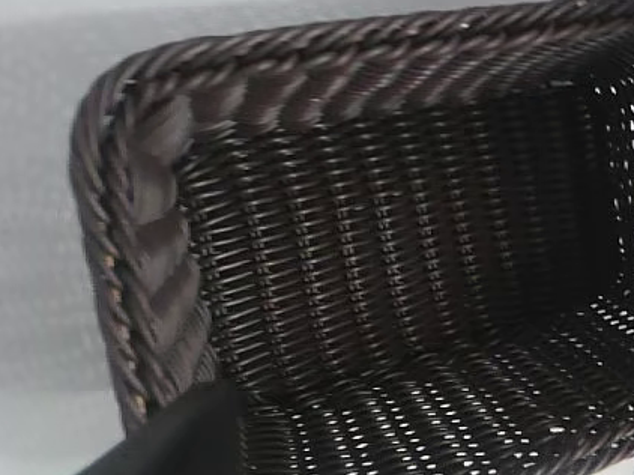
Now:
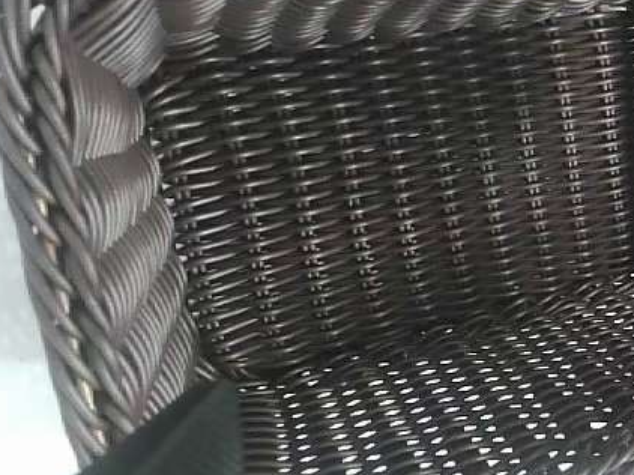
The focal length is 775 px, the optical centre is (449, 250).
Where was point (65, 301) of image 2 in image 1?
[126, 332]
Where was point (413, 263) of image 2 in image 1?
[400, 301]
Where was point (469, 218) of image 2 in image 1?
[446, 261]
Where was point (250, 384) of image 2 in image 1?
[264, 408]
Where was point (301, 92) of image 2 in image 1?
[302, 163]
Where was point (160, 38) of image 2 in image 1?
[191, 127]
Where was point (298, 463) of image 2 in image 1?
[305, 470]
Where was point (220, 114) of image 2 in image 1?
[237, 184]
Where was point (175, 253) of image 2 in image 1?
[201, 298]
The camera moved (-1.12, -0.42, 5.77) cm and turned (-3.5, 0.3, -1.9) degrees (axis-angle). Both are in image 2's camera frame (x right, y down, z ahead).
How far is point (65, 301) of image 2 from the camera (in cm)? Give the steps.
In image 1: (126, 332)
Lens distortion: small
With the camera's turn undone = (126, 332) rotated by (3.5, -0.3, 1.9) degrees = (121, 274)
Parallax in x = 121 - 65 = 56 px
Pixels from centre = 121 - 449 = -328 px
Depth = (focal length × move right - pixels from centre × move ahead) / parallax = (775 × (-1.12) - (-328) × 5.77) / 56 = (-868 - (-1892.56)) / 56 = 1024.56 / 56 = 18.3 cm
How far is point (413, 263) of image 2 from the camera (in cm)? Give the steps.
In image 1: (400, 301)
Lens distortion: small
With the camera's turn undone = (400, 301) rotated by (3.5, -0.3, 1.9) degrees = (395, 252)
Parallax in x = 395 - 413 = -18 px
Pixels from centre = 395 - 449 = -54 px
Depth = (focal length × move right - pixels from centre × move ahead) / parallax = (775 × (-1.12) - (-54) × 5.77) / (-18) = (-868 - (-311.58)) / (-18) = -556.42 / (-18) = 30.9 cm
